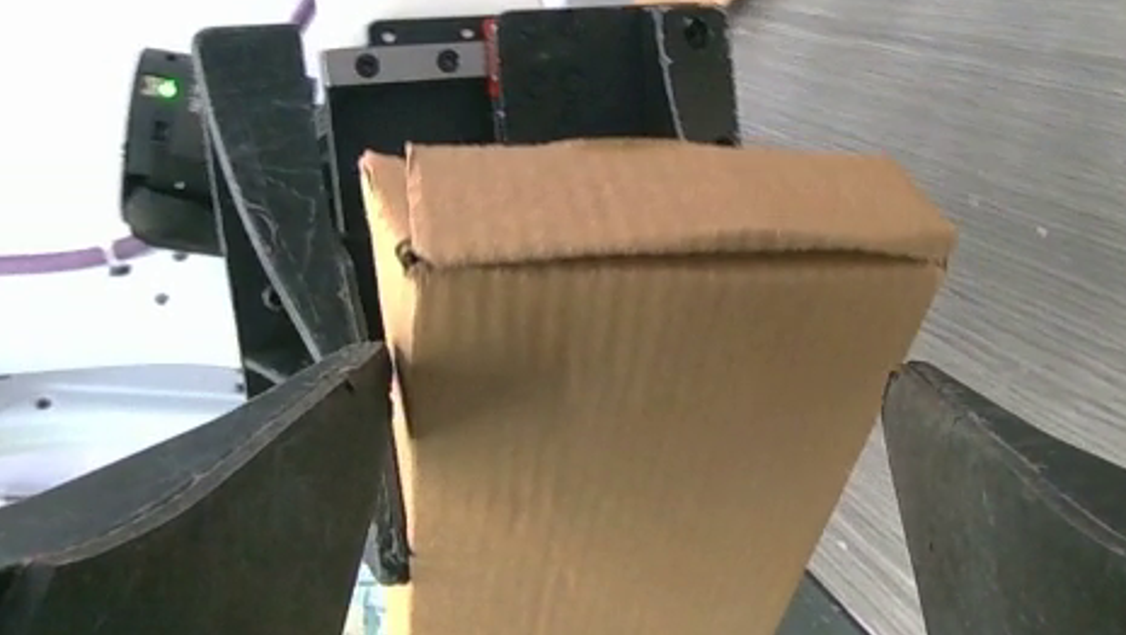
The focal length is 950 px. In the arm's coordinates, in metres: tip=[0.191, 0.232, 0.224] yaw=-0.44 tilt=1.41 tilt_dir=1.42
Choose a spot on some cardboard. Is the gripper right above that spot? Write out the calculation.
Cardboard: pixel (645, 335)
Spot straight below the gripper: (635, 370)
Offset right in the image: about 0.009 m
Offset up in the image: about 0.003 m
Image right, in the arm's axes = (cos(yaw), sin(yaw)) = (cos(-0.44), sin(-0.44)) = (0.905, -0.426)
Image up, in the arm's axes = (-sin(yaw), cos(yaw)) = (0.426, 0.905)
Move = offset right * image right + offset up * image up = 0.009 * (0.905, -0.426) + 0.003 * (0.426, 0.905) = (0.009, -0.001) m
Target = tip + move = (0.191, 0.232) + (0.009, -0.001) = (0.200, 0.231) m
Distance to move = sqrt(0.009^2 + (-0.001)^2) = 0.009 m
Lined up (within 0.02 m)? 0.009 < 0.02, so yes
